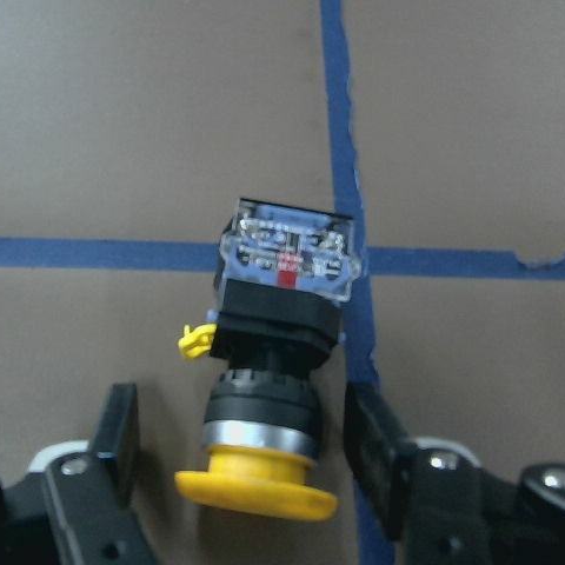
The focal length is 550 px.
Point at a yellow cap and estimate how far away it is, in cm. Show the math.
Location: (248, 479)
Edge pixels: (252, 512), (263, 449)
Size in pixels = sqrt((263 - 252)**2 + (512 - 449)**2) = 64 px
Physical size ~ 1.4 cm
Depth = focal length * physical size / size in pixels = 550 * 1.4 / 64 = 12.0 cm
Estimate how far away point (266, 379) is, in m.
0.132
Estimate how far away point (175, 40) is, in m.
0.202
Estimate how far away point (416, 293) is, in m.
0.172
